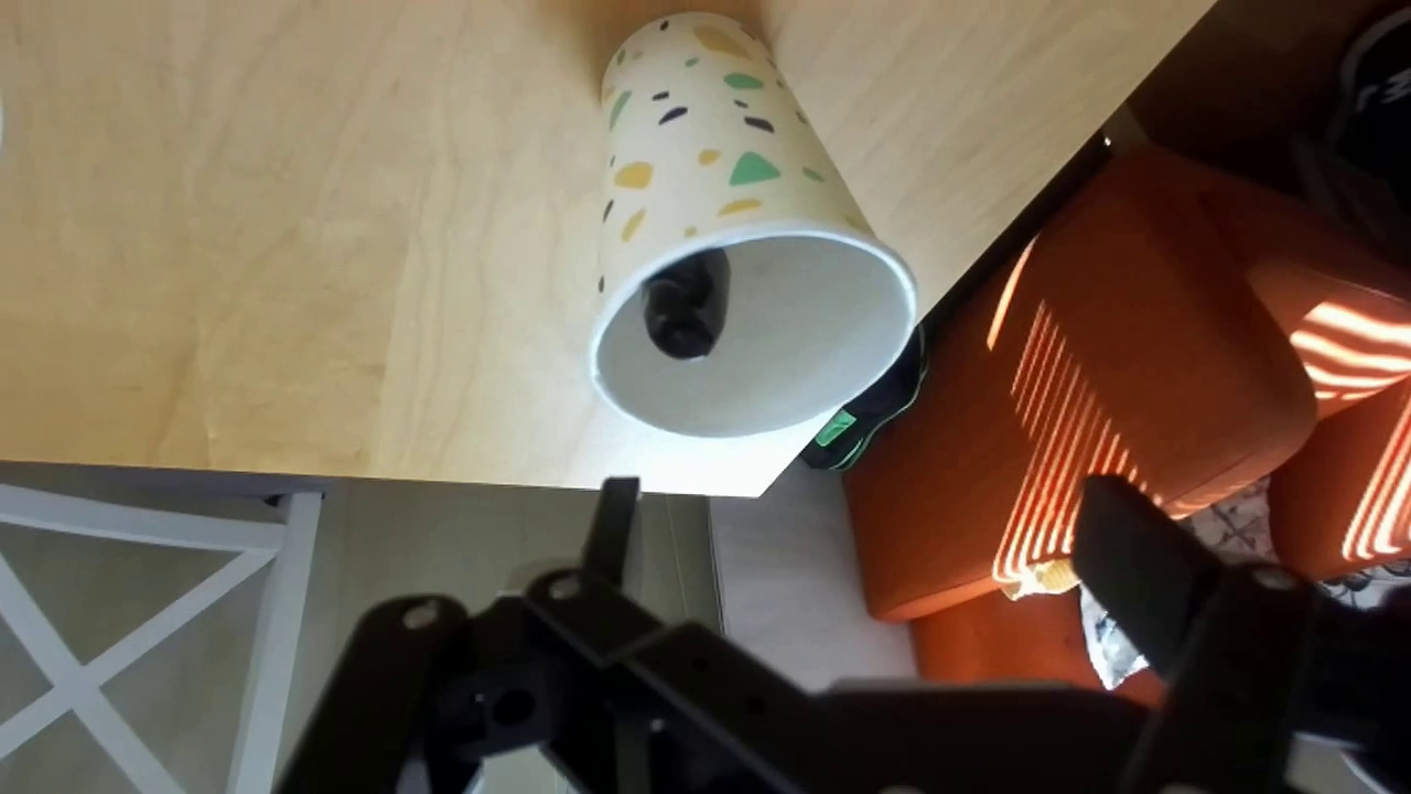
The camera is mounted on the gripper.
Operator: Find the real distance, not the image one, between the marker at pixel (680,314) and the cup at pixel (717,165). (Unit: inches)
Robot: 1.8 inches
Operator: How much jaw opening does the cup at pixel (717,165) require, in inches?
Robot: 2.7 inches
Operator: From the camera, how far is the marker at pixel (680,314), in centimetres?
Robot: 17.1 centimetres
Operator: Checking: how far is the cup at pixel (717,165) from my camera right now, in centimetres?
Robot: 19.5 centimetres
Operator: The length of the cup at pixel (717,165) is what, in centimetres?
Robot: 11.4 centimetres
